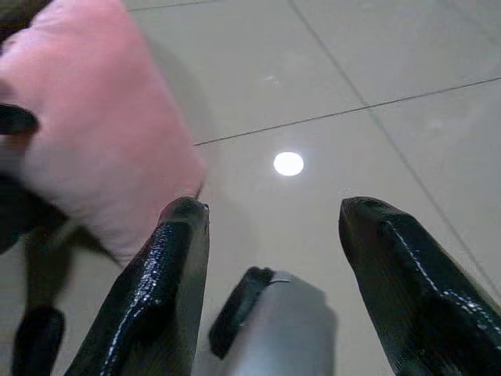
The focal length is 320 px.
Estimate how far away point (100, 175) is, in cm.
34.7
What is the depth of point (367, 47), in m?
0.856
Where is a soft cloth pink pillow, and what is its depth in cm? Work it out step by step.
Position in the image: (110, 156)
Endpoints: (30, 188), (153, 64)
Apparent size = sqrt((153 - 30)^2 + (188 - 64)^2) = 175 px
Real size ≈ 19.2 cm
Distance from the camera = focal length * real size / apparent size = 320 * 19.2 / 175 = 35.1 cm
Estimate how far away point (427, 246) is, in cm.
6.5
